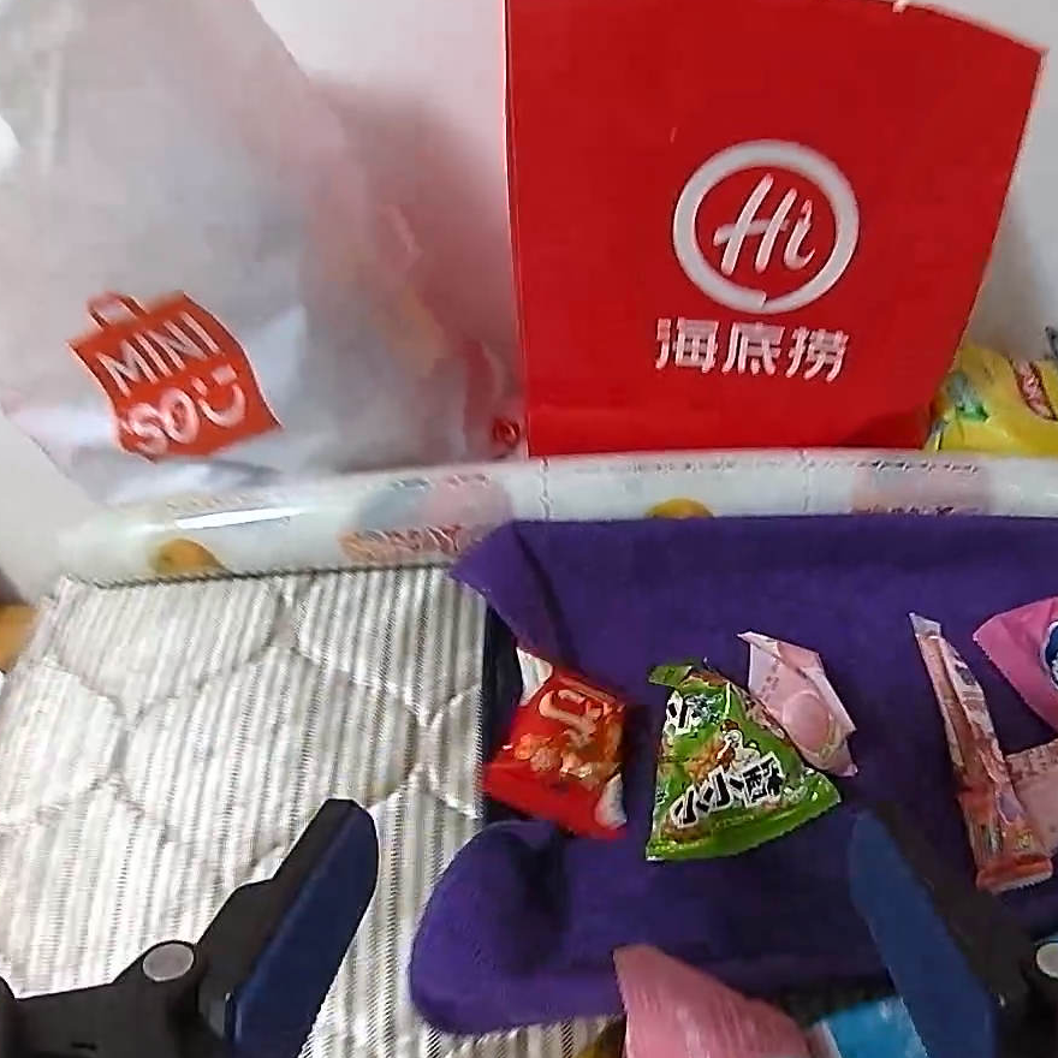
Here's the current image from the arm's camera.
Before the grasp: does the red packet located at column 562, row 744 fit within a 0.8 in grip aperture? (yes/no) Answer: No.
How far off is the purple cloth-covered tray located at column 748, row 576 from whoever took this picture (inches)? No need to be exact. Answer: Around 14 in.
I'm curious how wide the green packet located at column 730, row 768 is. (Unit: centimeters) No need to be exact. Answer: I'd estimate 6 cm.
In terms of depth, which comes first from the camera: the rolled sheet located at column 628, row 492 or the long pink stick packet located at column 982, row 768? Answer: The long pink stick packet.
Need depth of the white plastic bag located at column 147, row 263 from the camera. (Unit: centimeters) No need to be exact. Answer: The white plastic bag located at column 147, row 263 sits about 23 cm away.
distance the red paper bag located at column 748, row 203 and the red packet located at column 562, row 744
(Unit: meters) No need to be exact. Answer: I'd say 0.24 m.
